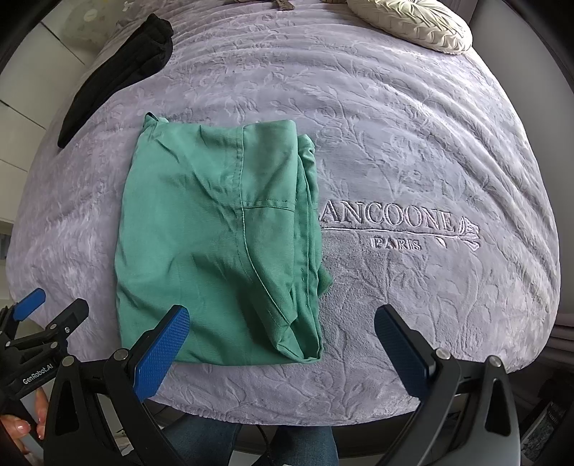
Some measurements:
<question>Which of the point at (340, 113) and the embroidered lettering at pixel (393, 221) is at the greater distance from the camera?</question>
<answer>The point at (340, 113)</answer>
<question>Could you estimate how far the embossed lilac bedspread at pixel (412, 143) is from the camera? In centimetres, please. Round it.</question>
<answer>Approx. 23 centimeters</answer>
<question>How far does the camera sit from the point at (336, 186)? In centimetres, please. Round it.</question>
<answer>Approx. 23 centimeters</answer>
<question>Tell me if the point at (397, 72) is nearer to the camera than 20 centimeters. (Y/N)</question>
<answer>N</answer>
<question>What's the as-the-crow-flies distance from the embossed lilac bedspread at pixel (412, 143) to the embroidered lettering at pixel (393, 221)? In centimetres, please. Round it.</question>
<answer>Approx. 12 centimeters</answer>
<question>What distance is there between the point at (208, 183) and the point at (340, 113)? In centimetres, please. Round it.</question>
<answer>Approx. 19 centimeters</answer>
